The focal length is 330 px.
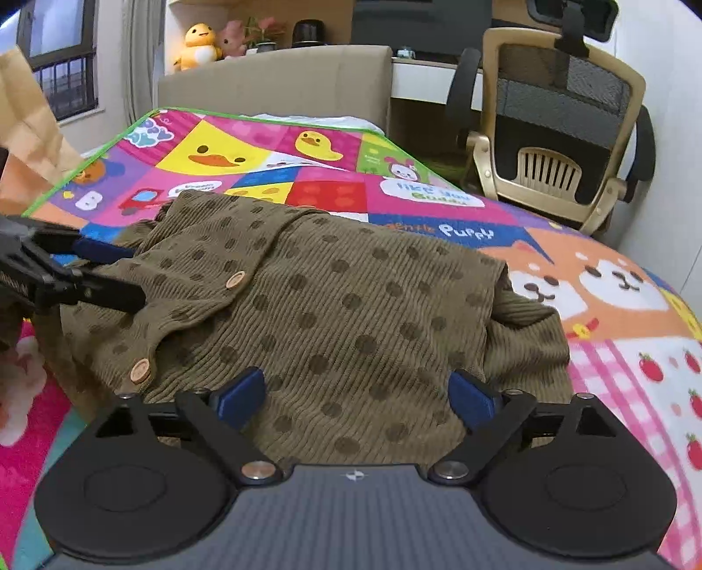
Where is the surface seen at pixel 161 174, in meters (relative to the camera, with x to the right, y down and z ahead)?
(-0.342, -0.215, 0.464)

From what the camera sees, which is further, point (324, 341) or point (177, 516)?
point (324, 341)

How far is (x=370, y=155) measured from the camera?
76.0 centimetres

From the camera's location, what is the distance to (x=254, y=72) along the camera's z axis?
1181 millimetres

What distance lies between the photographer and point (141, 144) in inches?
18.40

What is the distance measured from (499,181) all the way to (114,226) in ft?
2.901

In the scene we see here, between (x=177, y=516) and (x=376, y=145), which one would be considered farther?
(x=376, y=145)

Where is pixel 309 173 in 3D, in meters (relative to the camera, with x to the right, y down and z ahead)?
(-0.071, -0.183, 0.452)

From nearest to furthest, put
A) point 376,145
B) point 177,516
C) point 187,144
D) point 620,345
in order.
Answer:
point 177,516, point 620,345, point 187,144, point 376,145

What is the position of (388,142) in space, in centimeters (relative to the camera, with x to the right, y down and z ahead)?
(8.4, -42.8, 82.4)

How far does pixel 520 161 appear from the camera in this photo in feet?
2.550

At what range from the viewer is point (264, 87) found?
1201 mm

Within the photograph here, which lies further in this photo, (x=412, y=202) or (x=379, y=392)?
(x=412, y=202)

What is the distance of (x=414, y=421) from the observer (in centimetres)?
13.9

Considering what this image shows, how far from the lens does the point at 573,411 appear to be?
7.3 cm

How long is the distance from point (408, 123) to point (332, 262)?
4.517 feet

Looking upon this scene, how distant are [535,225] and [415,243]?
26.6 centimetres

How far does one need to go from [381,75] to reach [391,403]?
1277mm

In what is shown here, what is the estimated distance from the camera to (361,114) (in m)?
1.147

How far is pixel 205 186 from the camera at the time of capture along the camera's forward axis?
0.440 meters

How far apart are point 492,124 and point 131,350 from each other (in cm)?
95.8

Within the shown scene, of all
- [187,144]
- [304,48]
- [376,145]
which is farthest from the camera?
[304,48]

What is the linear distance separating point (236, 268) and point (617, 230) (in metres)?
1.087
